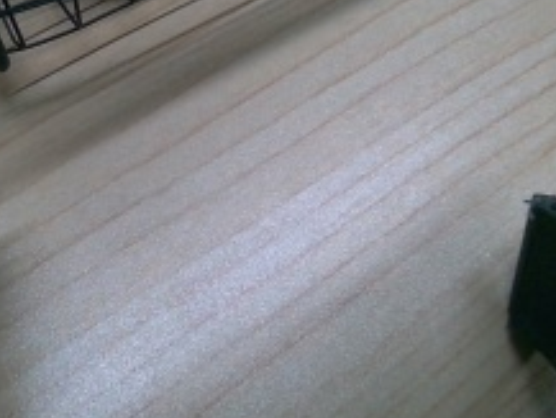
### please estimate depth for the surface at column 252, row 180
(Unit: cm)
11.2 cm

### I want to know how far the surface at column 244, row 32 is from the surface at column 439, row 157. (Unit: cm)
5.1 cm

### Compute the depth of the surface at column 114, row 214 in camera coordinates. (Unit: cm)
10.4 cm

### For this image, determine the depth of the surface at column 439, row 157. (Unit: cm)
12.1 cm

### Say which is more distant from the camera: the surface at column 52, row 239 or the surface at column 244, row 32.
the surface at column 244, row 32

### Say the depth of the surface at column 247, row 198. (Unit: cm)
11.0 cm

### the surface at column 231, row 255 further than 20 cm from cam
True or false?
false

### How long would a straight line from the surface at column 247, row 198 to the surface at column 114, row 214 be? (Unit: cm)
2.6 cm

